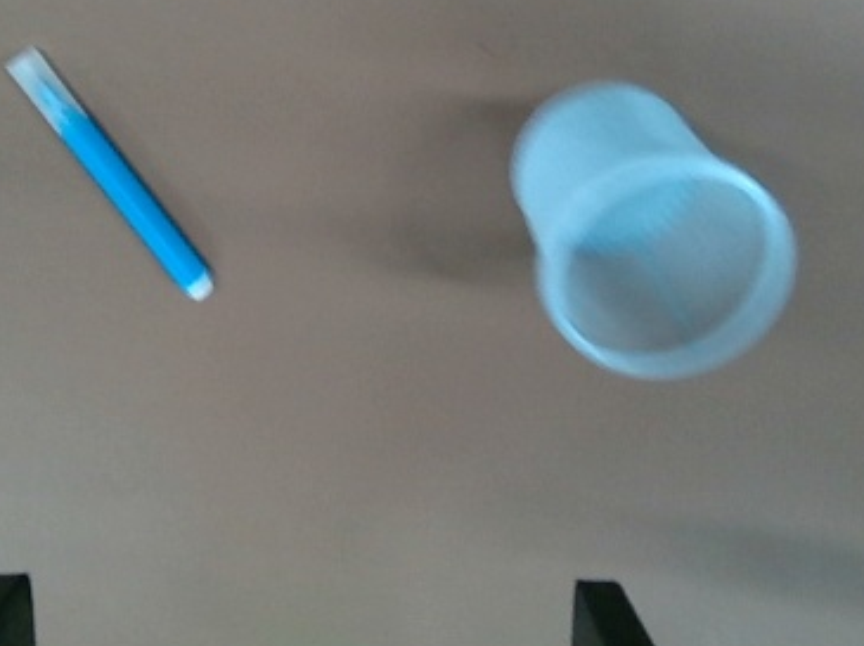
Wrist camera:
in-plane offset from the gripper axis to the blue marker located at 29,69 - 13.6 cm to the left, then 11.8 cm up
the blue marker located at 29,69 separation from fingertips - 30.5 cm
